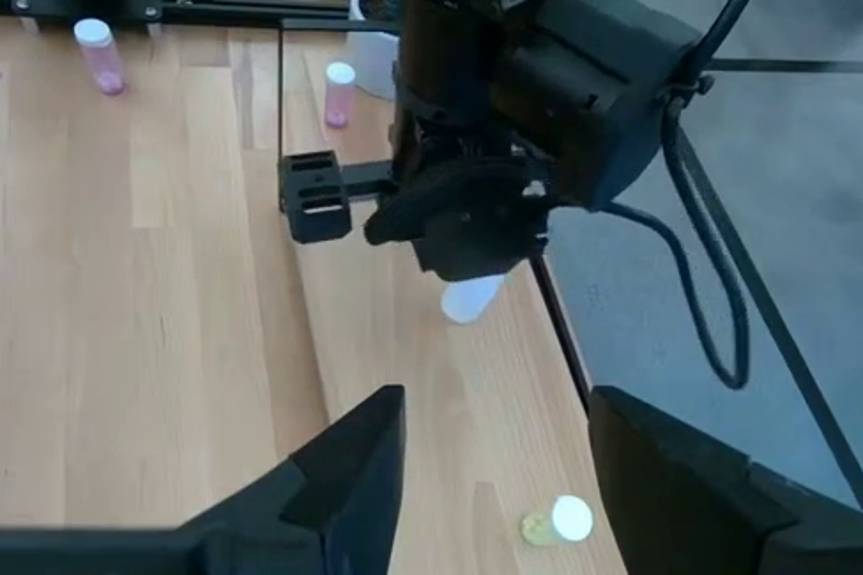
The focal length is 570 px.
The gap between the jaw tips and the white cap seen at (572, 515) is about two hundred seventy-three millimetres.
